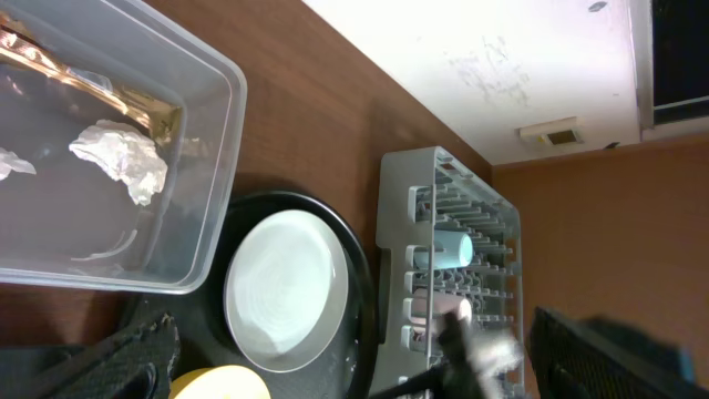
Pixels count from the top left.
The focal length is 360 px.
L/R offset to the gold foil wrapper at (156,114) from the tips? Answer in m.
0.175 meters left or so.
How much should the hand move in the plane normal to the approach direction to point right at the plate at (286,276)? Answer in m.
Move the gripper 0.085 meters left and 0.208 meters down.
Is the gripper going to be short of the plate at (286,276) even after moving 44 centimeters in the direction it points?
no
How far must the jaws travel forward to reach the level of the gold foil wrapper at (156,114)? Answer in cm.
Around 24.5 centimeters forward.
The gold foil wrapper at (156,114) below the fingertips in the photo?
No.
